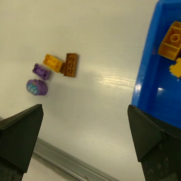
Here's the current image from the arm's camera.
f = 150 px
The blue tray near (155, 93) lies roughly 20.3 cm from the fingertips.
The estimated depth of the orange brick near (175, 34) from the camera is 24.7 cm.
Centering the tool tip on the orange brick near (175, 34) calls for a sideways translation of 14.6 cm to the right.
